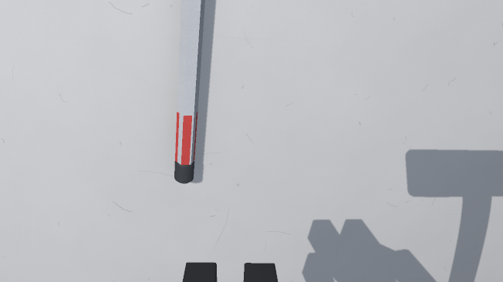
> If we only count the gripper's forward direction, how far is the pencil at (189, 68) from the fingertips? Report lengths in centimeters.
9.4 cm
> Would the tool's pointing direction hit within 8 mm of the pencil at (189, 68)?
no
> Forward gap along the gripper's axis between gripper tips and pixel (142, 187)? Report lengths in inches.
3.3 in
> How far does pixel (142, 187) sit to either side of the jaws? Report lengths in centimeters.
left 4.5 cm
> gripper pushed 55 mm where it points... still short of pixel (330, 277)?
yes
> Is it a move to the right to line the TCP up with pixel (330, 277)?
yes
